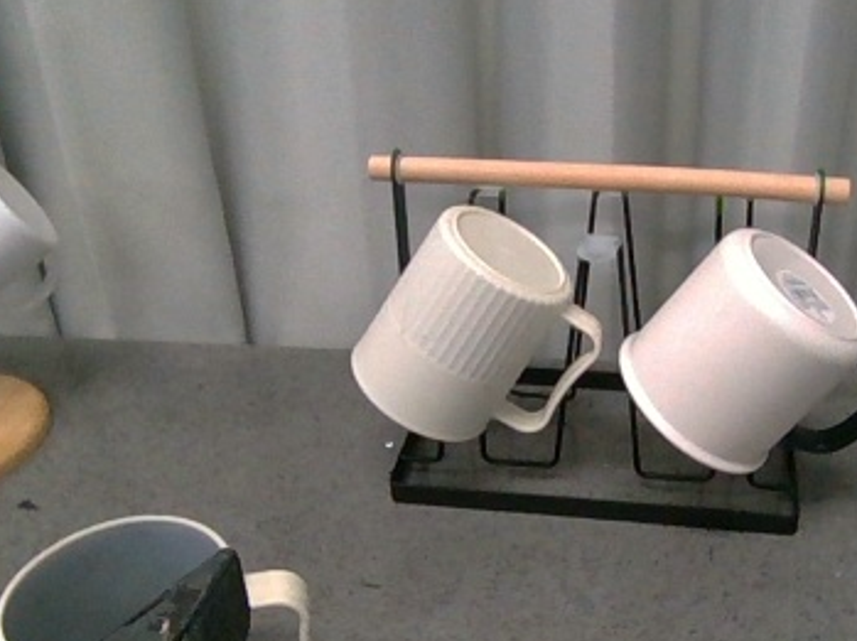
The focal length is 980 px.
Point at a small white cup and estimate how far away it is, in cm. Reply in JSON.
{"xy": [760, 332], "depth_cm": 43.9}
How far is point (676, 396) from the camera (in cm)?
46.4
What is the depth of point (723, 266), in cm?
45.5
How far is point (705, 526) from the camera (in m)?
0.53
